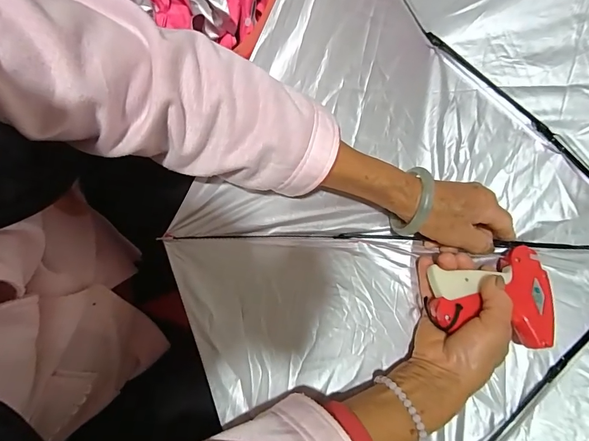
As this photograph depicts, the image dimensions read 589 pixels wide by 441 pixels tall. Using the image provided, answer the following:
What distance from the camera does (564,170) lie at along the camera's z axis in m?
0.406

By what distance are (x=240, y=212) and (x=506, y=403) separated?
319 millimetres

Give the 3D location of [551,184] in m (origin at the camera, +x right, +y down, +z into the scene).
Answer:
(0.281, -0.039, 0.407)

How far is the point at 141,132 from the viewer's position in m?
0.260

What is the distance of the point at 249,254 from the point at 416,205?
0.166 m

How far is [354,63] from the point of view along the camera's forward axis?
39.2 centimetres

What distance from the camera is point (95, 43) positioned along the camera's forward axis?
0.748ft

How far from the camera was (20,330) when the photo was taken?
240 millimetres

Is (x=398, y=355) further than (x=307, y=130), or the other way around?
(x=398, y=355)

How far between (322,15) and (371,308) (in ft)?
0.980

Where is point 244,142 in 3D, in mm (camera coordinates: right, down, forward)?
(-40, -62, 294)

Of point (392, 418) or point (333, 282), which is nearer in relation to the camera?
point (392, 418)

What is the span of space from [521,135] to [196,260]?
0.372m

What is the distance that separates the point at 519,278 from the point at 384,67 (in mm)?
260

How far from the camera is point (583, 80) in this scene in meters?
0.404

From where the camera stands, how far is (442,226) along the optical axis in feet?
1.160

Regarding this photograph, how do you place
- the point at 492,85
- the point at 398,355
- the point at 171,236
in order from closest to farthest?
the point at 171,236 → the point at 398,355 → the point at 492,85

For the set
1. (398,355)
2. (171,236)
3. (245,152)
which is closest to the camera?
(245,152)

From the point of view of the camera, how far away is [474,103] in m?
0.417

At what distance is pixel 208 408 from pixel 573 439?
1.132 ft

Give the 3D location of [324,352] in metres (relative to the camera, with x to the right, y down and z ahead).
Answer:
(0.029, 0.127, 0.357)

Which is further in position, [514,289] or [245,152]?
[514,289]

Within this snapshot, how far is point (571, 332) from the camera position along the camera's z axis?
37.9cm
